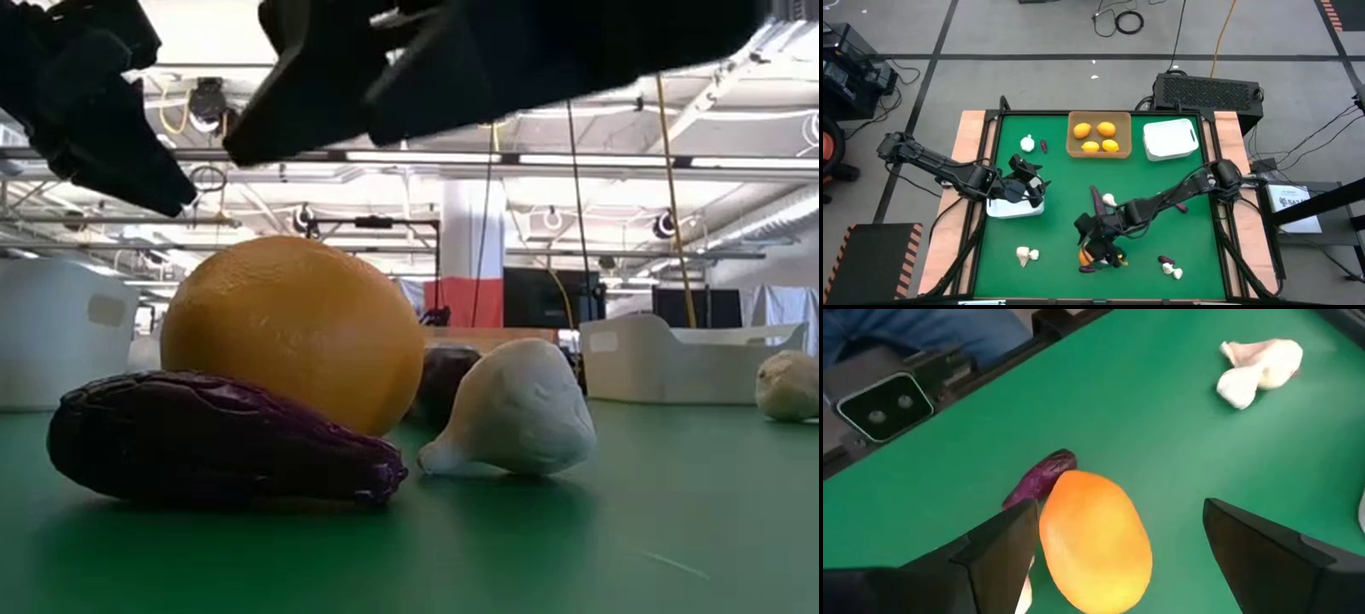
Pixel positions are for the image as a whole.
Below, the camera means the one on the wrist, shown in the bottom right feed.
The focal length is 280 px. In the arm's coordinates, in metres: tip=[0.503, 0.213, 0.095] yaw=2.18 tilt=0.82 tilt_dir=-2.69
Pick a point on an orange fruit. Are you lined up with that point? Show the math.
Orange fruit: pixel (1096, 541)
Spot straight below the gripper: (1106, 524)
Error right in the image ≈ -0.004 m
Error up in the image ≈ -0.008 m
Image right, in the arm's axes = (cos(yaw), sin(yaw)) = (cos(2.18), sin(2.18)) = (-0.572, 0.820)
Image up, in the arm's axes = (-sin(yaw), cos(yaw)) = (-0.820, -0.572)
Move = error right × image right + error up × image up = -0.004 × (-0.572, 0.820) + (-0.008) × (-0.820, -0.572) = (0.009, 0.001) m
New position = tip + move = (0.503, 0.213) + (0.009, 0.001) = (0.512, 0.214) m
Length of the move = √(0.009² + 0.001²) = 0.009 m
Lined up (within 0.02 m)? 0.009 < 0.02, so yes
